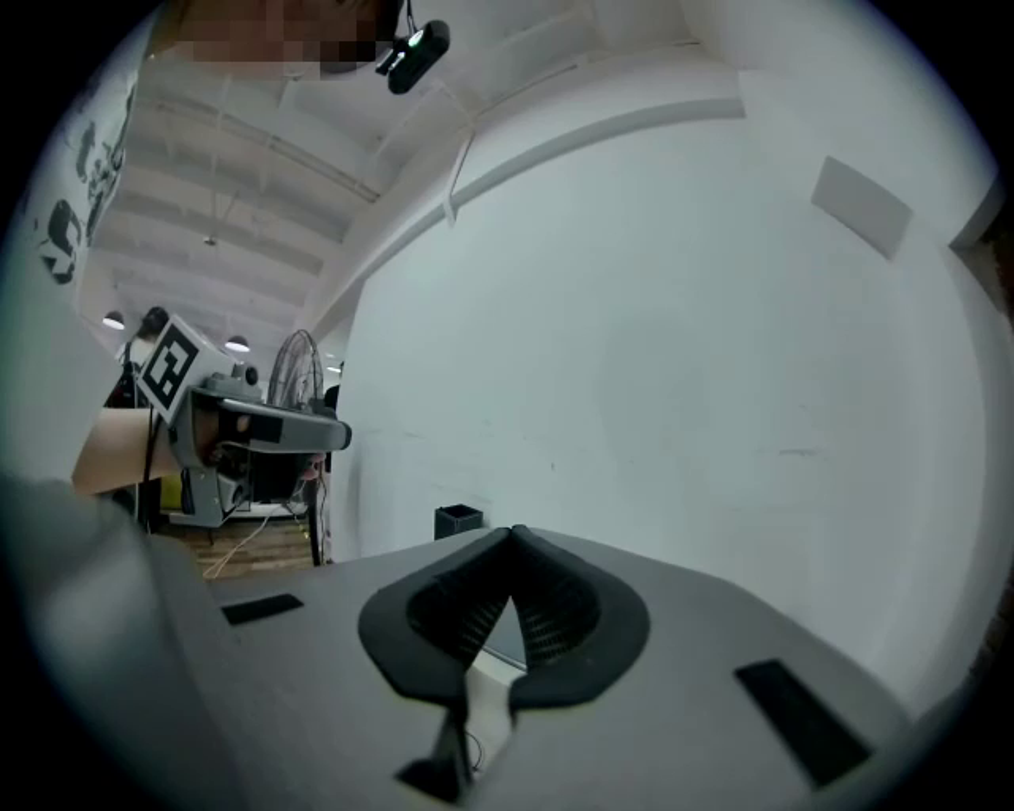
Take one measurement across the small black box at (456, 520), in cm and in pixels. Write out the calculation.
True span ≈ 12.5 cm
Endpoints: (435, 524), (484, 516)
Apparent span = √((484 − 435)² + (524 − 516)²) = 50 px
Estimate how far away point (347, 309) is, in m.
2.10
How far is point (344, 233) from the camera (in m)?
2.72
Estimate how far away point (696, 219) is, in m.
0.41
